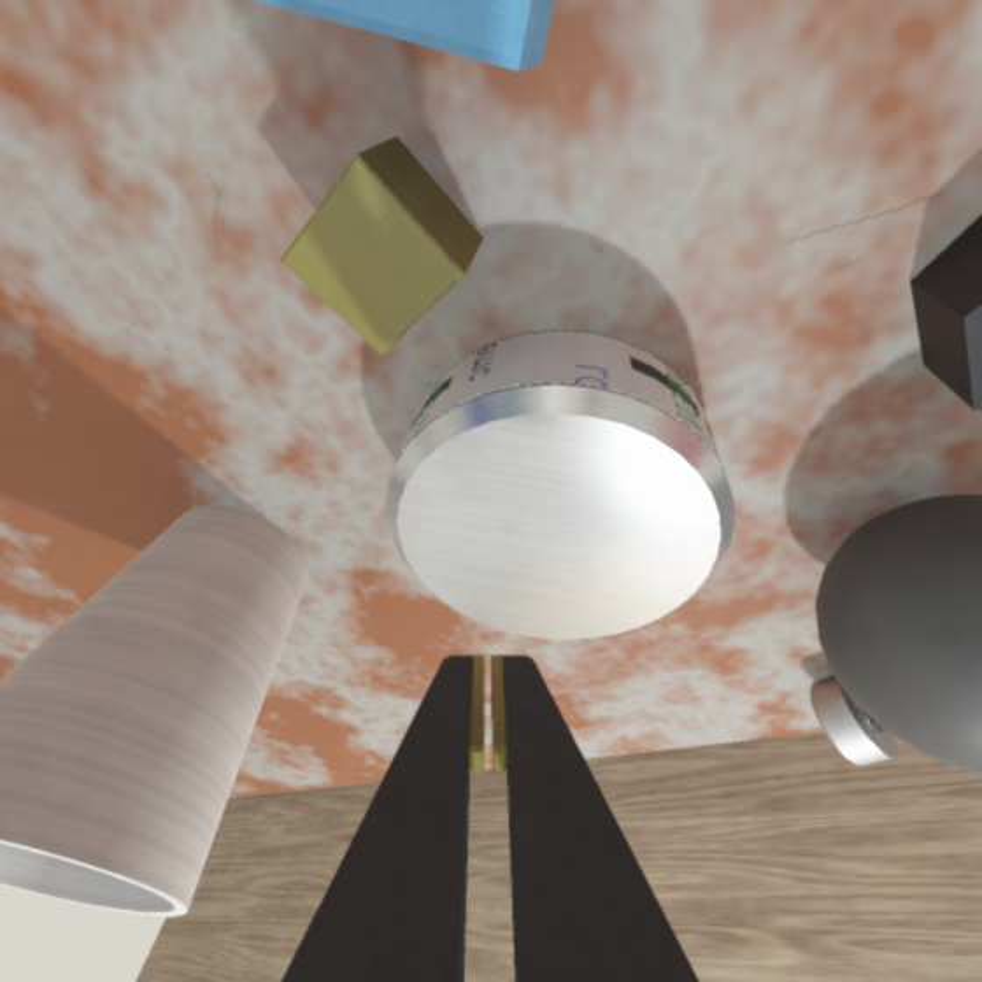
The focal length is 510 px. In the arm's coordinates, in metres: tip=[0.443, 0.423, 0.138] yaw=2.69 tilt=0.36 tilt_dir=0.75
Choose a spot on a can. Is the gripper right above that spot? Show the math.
Can: pixel (562, 488)
Where the gripper would land: (510, 508)
Error right in the picture ≈ 0.011 m
Error up in the picture ≈ 0.007 m
Picture right, in the arm's axes = (cos(yaw), sin(yaw)) = (cos(2.69), sin(2.69)) = (-0.900, 0.436)
Picture up, in the arm's axes = (-sin(yaw), cos(yaw)) = (-0.436, -0.900)
Move = error right * picture right + error up * picture up = 0.011 * (-0.900, 0.436) + 0.007 * (-0.436, -0.900) = (-0.013, -0.002) m
New position = tip + move = (0.443, 0.423) + (-0.013, -0.002) = (0.430, 0.421) m
Distance to move = sqrt((-0.013)^2 + (-0.002)^2) = 0.013 m
Lined up (within 0.02 m)? 0.013 < 0.02, so yes
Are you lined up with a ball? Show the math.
Ball: pixel (912, 625)
Where the gripper would land: (510, 508)
Error right in the picture ≈ 0.089 m
Error up in the picture ≈ -0.014 m
Picture right, in the arm's axes = (cos(yaw), sin(yaw)) = (cos(2.69), sin(2.69)) = (-0.900, 0.436)
Picture up, in the arm's axes = (-sin(yaw), cos(yaw)) = (-0.436, -0.900)
Move = error right * picture right + error up * picture up = 0.089 * (-0.900, 0.436) + (-0.014) * (-0.436, -0.900) = (-0.074, 0.051) m
New position = tip + move = (0.443, 0.423) + (-0.074, 0.051) = (0.369, 0.474) m
Distance to move = sqrt((-0.074)^2 + 0.051^2) = 0.090 m
Lined up (within 0.02 m)? 0.090 >= 0.02, so no
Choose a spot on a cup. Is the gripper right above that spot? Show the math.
Cup: pixel (144, 716)
Where the gripper would land: (510, 508)
Error right in the picture ≈ -0.085 m
Error up in the picture ≈ -0.043 m
Picture right, in the arm's axes = (cos(yaw), sin(yaw)) = (cos(2.69), sin(2.69)) = (-0.900, 0.436)
Picture up, in the arm's axes = (-sin(yaw), cos(yaw)) = (-0.436, -0.900)
Move = error right * picture right + error up * picture up = -0.085 * (-0.900, 0.436) + (-0.043) * (-0.436, -0.900) = (0.095, 0.002) m
New position = tip + move = (0.443, 0.423) + (0.095, 0.002) = (0.538, 0.425) m
Distance to move = sqrt(0.095^2 + 0.002^2) = 0.095 m
Lined up (within 0.02 m)? 0.095 >= 0.02, so no
